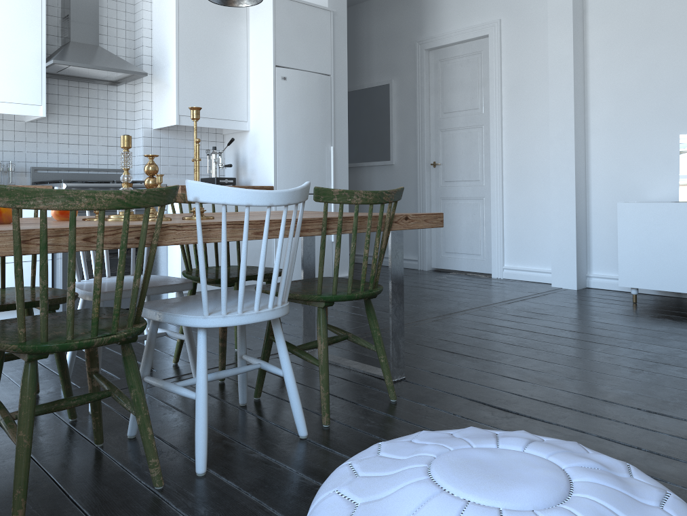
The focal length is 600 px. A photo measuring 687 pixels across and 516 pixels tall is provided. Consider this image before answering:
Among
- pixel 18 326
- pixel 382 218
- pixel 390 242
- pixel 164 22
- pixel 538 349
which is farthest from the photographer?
pixel 164 22

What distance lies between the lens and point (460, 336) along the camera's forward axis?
3436 mm

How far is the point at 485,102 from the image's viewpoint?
5.77m

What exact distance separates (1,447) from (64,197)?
1042 mm

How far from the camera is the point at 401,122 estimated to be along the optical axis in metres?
6.51

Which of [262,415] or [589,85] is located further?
[589,85]

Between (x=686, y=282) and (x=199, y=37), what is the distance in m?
3.87

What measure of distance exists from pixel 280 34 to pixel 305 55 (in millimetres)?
282

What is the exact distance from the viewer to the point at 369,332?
354 centimetres

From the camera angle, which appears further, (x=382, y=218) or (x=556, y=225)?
(x=556, y=225)

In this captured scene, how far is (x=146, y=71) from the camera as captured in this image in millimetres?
4503

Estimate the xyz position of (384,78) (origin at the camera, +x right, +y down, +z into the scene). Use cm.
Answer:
(47, -204, 664)

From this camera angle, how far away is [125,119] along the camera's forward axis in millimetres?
4571

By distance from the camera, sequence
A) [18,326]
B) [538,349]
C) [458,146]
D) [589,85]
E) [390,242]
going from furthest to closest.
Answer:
[458,146] → [589,85] → [538,349] → [390,242] → [18,326]

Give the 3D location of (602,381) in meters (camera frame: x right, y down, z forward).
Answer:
(1.09, 0.52, 2.60)

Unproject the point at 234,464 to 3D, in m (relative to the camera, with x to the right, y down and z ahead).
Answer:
(-0.32, 0.61, 1.85)

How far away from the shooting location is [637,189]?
4.77 metres

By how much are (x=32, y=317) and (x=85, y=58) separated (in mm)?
2721

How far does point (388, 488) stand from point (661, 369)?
2.30 meters

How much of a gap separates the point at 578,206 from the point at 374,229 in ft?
10.8

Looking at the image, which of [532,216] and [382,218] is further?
[532,216]

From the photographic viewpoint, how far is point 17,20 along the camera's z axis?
12.0ft

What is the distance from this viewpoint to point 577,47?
487 cm
